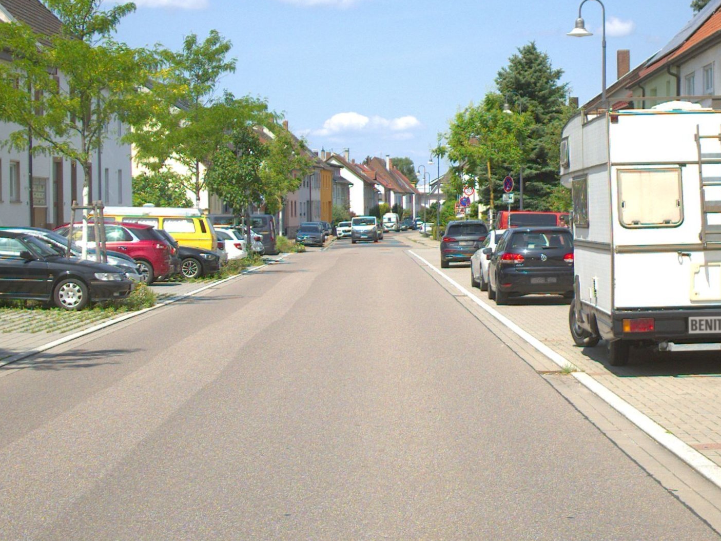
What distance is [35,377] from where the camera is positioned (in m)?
18.1

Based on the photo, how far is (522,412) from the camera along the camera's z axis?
14.3 metres

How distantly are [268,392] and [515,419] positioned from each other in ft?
9.68

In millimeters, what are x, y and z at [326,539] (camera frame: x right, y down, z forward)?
(-165, 1305, 8613)

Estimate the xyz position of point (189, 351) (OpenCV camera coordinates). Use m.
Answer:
(-2.05, 0.97, 21.11)

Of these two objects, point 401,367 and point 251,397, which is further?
point 401,367

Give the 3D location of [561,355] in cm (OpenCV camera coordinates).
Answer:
(233, 98, 2030)

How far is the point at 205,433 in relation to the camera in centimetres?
1306

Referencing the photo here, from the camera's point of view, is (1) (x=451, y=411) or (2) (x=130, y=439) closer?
(2) (x=130, y=439)

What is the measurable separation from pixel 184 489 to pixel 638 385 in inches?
284

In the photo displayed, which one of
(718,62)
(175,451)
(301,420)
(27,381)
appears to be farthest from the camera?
(718,62)

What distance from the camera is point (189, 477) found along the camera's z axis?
1070cm

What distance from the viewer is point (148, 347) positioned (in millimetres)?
22322

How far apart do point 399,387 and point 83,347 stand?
724cm

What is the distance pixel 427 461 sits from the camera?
37.5 feet

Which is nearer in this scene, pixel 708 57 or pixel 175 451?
pixel 175 451

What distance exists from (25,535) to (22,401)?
6.93 metres

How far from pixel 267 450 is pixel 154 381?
5.53 meters

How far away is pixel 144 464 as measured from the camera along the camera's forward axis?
1144 centimetres

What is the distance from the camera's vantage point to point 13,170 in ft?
189

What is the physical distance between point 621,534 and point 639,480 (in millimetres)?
1873

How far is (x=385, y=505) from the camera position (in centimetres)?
964

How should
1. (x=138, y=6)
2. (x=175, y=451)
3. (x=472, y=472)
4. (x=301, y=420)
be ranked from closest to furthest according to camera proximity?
(x=472, y=472)
(x=175, y=451)
(x=301, y=420)
(x=138, y=6)
